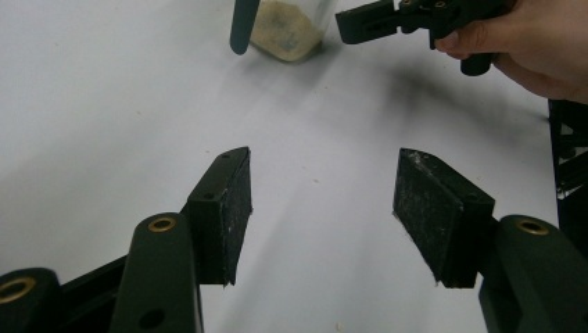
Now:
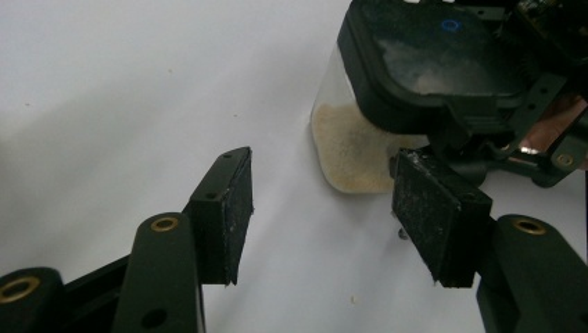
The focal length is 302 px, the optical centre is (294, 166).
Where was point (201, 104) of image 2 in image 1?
[173, 144]
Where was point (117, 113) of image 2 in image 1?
[87, 162]
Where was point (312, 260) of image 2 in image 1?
[295, 290]
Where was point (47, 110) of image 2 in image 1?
[14, 167]
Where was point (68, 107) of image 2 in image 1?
[36, 162]
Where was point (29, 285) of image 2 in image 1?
on the gripper
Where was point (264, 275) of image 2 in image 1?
[247, 312]
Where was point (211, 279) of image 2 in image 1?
on the gripper
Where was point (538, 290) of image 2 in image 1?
on the gripper
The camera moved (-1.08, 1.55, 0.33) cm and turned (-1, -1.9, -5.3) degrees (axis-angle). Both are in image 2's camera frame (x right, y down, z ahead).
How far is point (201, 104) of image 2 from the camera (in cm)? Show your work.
Match in image 1: (173, 144)
Lens distortion: small
Without the rotation = (173, 144) rotated by (1, 1.9, 5.3) degrees = (187, 128)
Shift in y = 128 - 104 = 24 px
Pixels from centre = 128 - 166 = -38 px
Depth = (focal length × move down - pixels from centre × move ahead) / shift = (302 × 1.55 - (-38) × 0.33) / 24 = (468.1 - (-12.54)) / 24 = 480.64 / 24 = 20.0 cm
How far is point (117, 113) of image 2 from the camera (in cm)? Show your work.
Match in image 1: (87, 162)
Lens distortion: small
Without the rotation = (87, 162) rotated by (1, 1.9, 5.3) degrees = (103, 139)
Shift in y = 139 - 113 = 26 px
Pixels from centre = 139 - 166 = -27 px
Depth = (focal length × move down - pixels from centre × move ahead) / shift = (302 × 1.55 - (-27) × 0.33) / 26 = (468.1 - (-8.91)) / 26 = 477.01 / 26 = 18.3 cm
